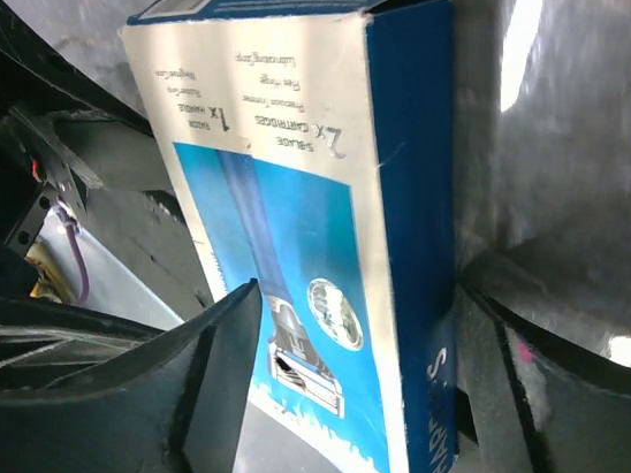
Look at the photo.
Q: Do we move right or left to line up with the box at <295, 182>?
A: For alignment with the box at <295, 182>, the direction of travel is left.
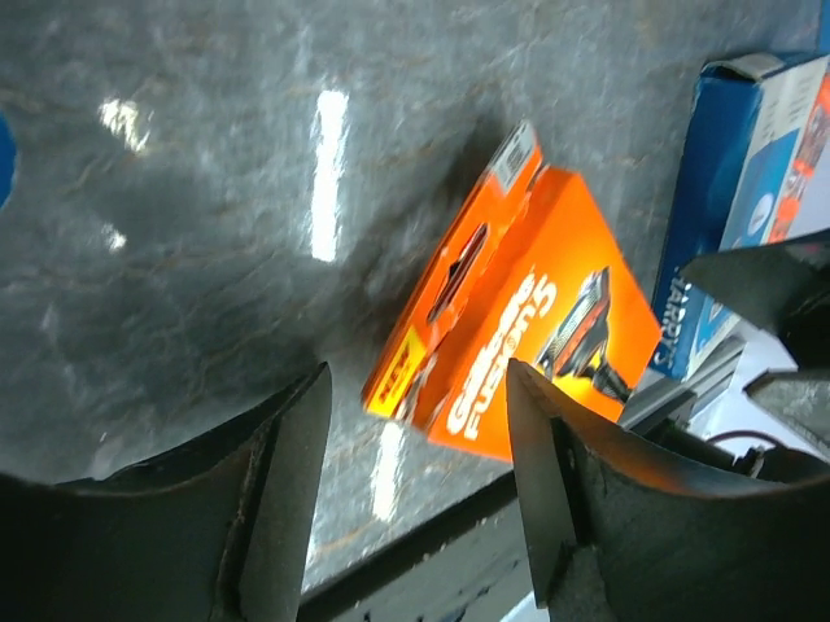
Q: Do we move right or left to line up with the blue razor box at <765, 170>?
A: For alignment with the blue razor box at <765, 170>, the direction of travel is right.
